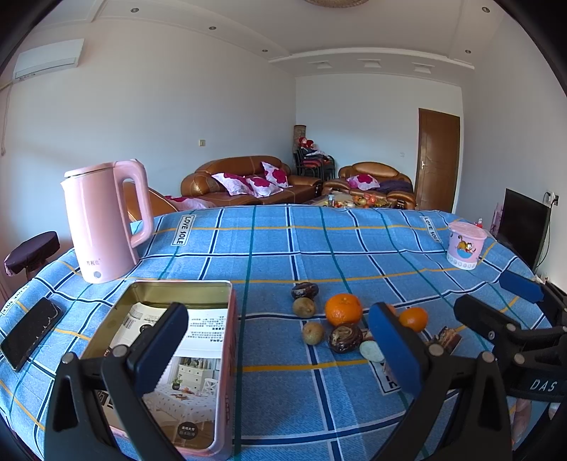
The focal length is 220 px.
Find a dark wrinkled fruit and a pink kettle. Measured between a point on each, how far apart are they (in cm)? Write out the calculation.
Dark wrinkled fruit: pixel (302, 290), depth ~ 27.7 cm
Pink kettle: pixel (105, 244), depth ~ 30.2 cm
Difference across the image ~ 34.9 cm
Depth difference = 30.2 - 27.7 = 2.5 cm
Distance = sqrt(difference across the image**2 + depth difference**2) = sqrt(34.9**2 + 2.5**2) = 35.0 cm
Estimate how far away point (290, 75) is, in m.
3.625
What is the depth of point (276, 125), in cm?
372.6
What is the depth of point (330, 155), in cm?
412.7
